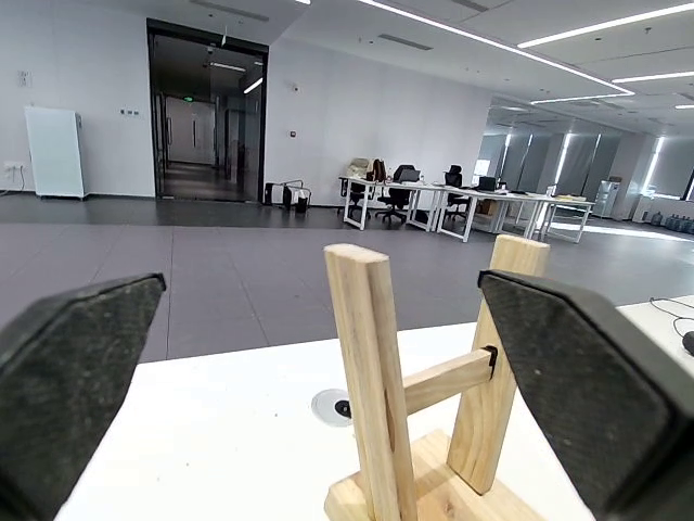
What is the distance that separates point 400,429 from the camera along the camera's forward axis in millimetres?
203

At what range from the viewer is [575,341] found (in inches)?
2.40

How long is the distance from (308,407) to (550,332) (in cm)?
37.3

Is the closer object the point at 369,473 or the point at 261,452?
the point at 369,473

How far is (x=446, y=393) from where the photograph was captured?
246 millimetres

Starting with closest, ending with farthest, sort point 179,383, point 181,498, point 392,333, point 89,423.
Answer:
1. point 89,423
2. point 392,333
3. point 181,498
4. point 179,383

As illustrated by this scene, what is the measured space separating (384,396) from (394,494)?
7.3 centimetres

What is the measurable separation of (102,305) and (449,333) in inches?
25.01

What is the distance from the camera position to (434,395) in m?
0.24

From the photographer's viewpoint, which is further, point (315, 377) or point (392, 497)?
point (315, 377)

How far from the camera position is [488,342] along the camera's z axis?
285 millimetres

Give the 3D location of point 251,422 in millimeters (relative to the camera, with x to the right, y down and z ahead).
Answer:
(-103, 164, 364)

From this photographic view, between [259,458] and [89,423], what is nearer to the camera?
[89,423]

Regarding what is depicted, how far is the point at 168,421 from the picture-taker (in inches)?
13.81

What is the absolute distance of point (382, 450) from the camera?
8.16 inches

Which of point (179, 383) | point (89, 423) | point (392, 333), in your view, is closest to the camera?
point (89, 423)

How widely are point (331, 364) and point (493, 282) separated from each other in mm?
430

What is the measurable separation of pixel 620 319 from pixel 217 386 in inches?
17.07

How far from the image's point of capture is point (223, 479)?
297 millimetres

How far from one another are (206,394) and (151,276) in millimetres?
362

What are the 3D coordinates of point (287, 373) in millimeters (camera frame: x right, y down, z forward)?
(-78, 138, 455)

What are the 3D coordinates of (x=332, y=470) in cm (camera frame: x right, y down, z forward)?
(-1.2, 19.0, 32.0)

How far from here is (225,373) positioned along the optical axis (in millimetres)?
440
